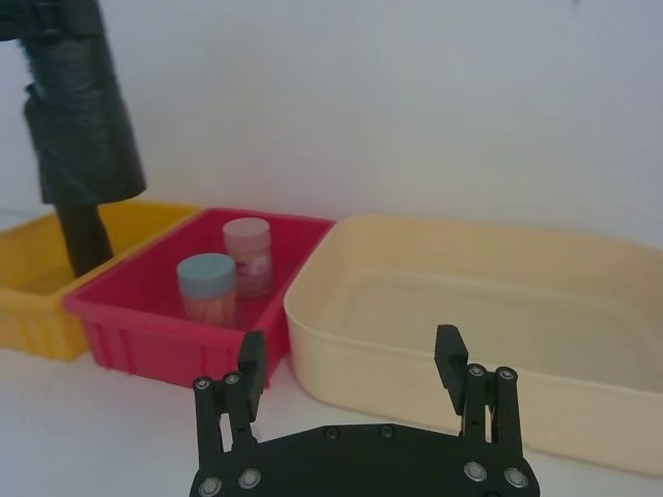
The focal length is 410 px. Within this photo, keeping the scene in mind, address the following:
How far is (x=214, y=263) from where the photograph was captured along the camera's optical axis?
1.169ft

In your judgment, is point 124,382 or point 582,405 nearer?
point 582,405

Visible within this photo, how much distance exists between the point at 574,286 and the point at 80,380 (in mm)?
501

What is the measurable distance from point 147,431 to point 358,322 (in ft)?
0.71

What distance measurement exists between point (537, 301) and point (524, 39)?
0.889 feet

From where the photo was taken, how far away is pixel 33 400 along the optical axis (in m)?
0.33

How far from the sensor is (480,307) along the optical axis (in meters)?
0.45

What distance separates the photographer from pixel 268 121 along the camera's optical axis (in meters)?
0.52

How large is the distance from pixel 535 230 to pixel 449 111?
6.65 inches

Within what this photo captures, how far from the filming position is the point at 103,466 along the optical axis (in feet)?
0.91

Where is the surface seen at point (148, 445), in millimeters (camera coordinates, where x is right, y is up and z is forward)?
(-134, -144, 293)

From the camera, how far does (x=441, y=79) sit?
0.44 metres

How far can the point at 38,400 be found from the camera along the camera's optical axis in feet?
1.07

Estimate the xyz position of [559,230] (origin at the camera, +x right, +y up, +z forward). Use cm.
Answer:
(26.0, 2.1, 46.5)

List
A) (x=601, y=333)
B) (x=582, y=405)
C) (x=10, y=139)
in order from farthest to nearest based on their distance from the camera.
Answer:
(x=10, y=139), (x=601, y=333), (x=582, y=405)

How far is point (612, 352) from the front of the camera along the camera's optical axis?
0.37 metres

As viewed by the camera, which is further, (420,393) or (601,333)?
(601,333)

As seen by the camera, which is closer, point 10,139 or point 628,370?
point 628,370

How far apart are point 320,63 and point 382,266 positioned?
0.25m

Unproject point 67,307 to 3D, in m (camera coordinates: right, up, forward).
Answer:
(-0.216, -0.048, 0.329)

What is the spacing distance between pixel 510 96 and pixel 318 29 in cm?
22.1

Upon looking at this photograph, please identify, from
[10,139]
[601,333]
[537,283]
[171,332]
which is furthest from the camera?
[10,139]

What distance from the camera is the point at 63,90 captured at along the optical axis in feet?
0.89
